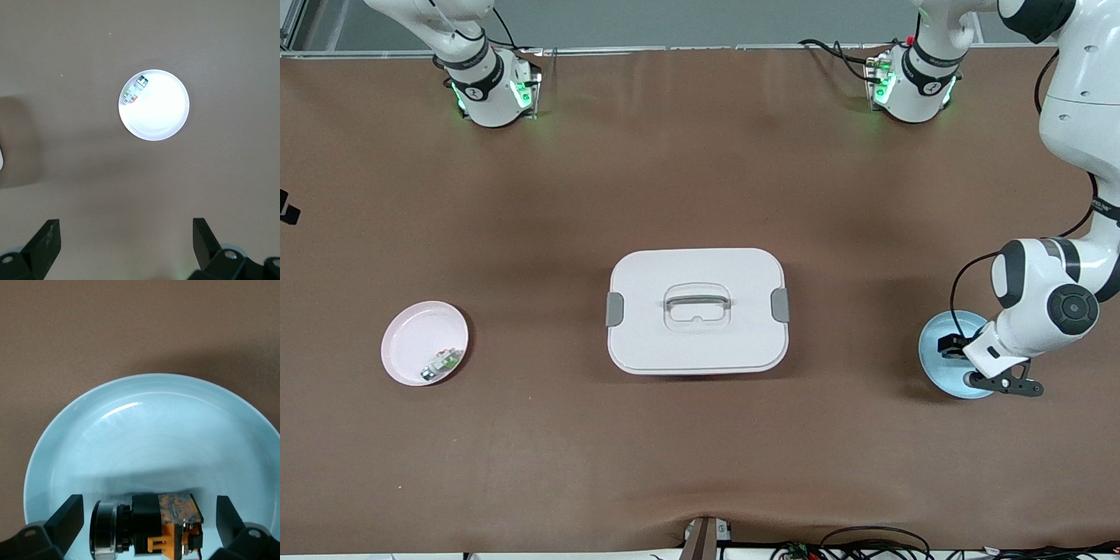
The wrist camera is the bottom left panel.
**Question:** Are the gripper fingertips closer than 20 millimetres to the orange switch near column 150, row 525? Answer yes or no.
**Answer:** No.

